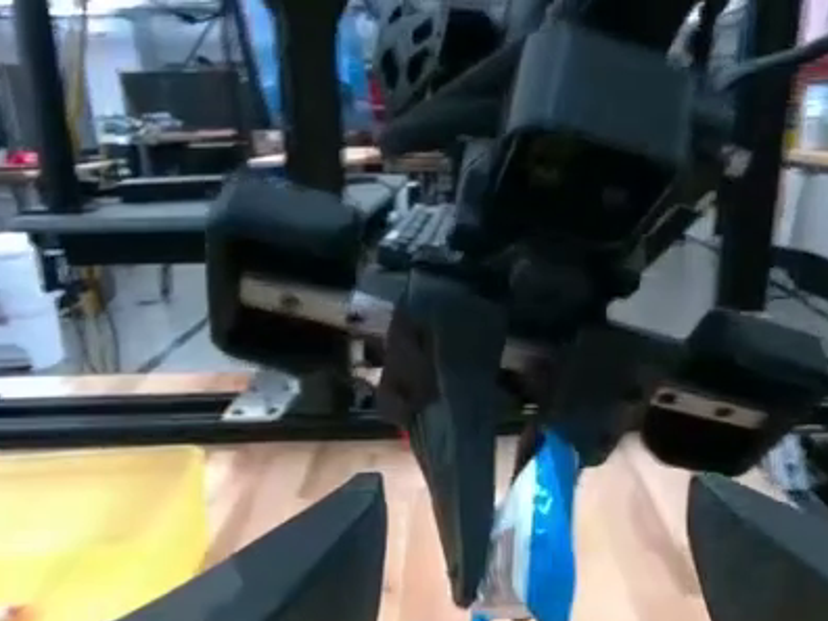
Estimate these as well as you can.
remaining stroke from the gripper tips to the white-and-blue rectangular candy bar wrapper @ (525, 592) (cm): 2.7
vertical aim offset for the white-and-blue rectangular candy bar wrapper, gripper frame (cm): 3.8 down
